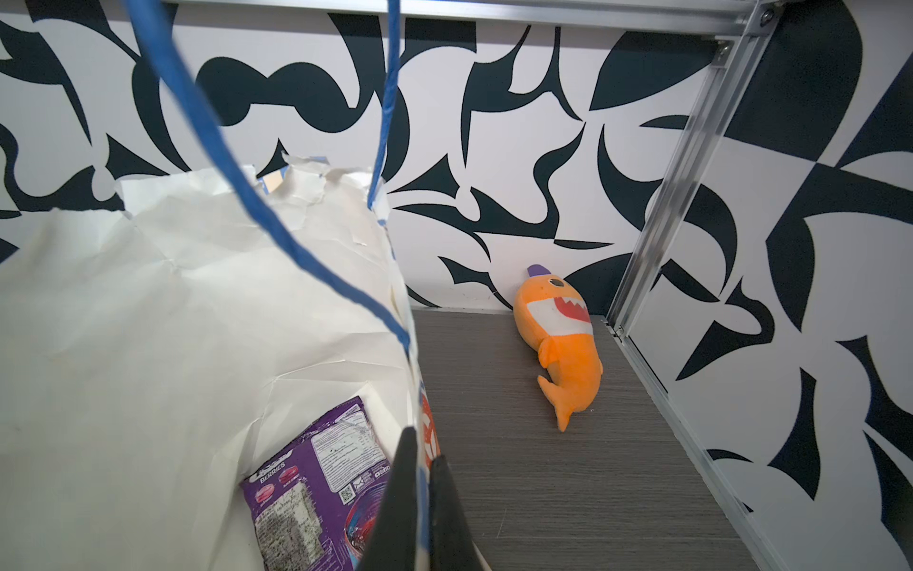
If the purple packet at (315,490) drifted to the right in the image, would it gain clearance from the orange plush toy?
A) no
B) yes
A
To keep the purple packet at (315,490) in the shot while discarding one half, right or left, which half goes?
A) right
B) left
A
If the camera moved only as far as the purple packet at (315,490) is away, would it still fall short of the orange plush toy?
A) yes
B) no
A
